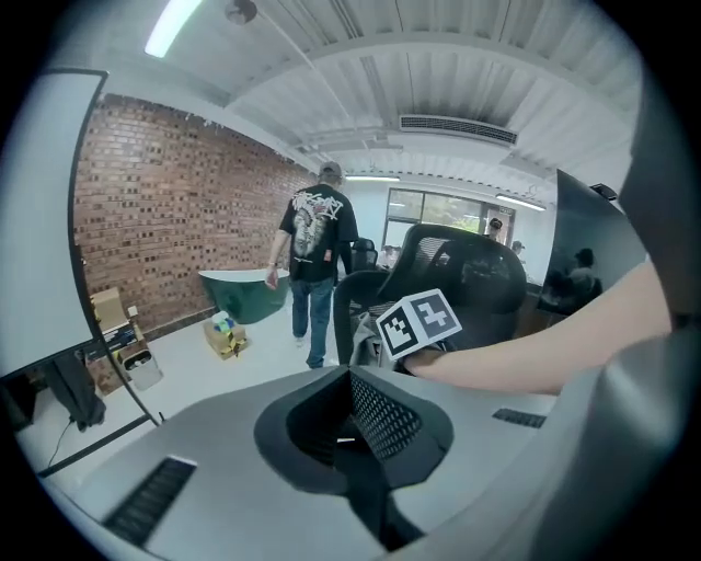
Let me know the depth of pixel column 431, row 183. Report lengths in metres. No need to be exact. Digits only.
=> 3.3
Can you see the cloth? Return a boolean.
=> True
